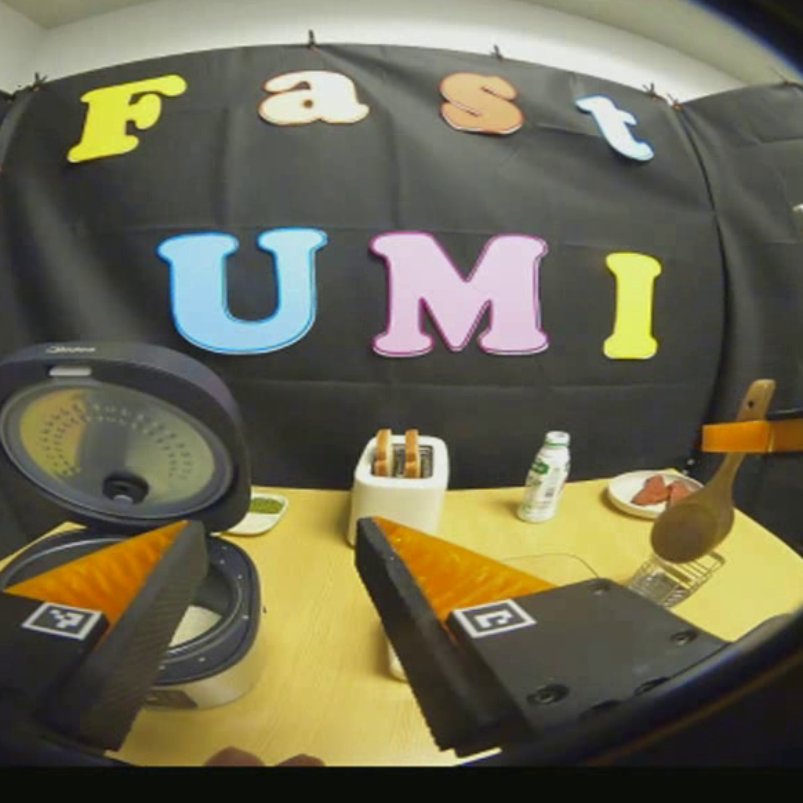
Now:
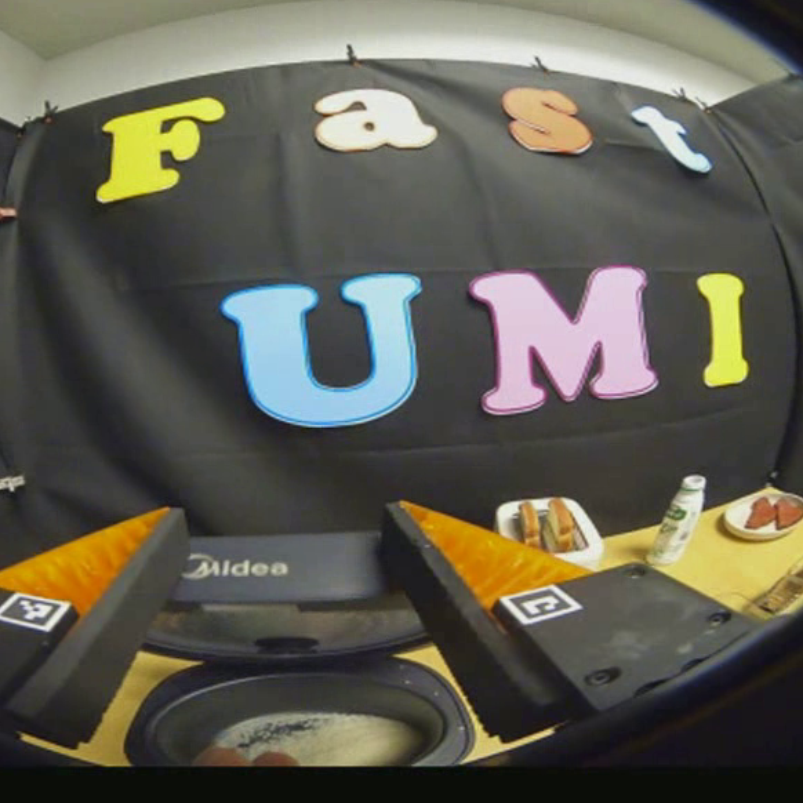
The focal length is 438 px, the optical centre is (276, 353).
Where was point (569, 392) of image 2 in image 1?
[456, 343]
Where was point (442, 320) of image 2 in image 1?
[343, 270]
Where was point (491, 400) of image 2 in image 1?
[381, 342]
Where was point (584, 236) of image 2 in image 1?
[491, 207]
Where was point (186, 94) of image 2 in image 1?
[157, 71]
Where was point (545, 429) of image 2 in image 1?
[434, 376]
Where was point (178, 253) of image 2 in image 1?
[129, 204]
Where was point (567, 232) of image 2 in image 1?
[474, 202]
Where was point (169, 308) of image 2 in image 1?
[116, 250]
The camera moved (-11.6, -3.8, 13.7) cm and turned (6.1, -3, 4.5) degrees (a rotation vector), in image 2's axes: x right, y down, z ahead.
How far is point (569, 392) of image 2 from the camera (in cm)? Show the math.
In image 1: (456, 343)
Lens distortion: too large to triangulate
Depth by eye ≈ 63.0 cm
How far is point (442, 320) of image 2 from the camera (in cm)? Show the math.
In image 1: (343, 270)
Lens distortion: too large to triangulate
Depth by eye ≈ 70.1 cm
